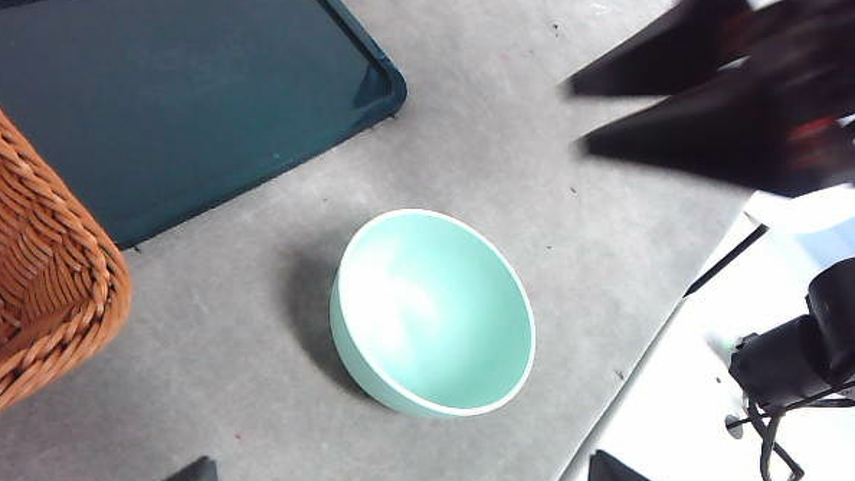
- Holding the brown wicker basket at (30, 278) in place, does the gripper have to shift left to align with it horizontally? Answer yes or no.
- yes
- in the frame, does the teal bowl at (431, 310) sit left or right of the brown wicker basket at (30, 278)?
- right
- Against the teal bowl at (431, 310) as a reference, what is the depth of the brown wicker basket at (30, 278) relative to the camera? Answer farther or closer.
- closer
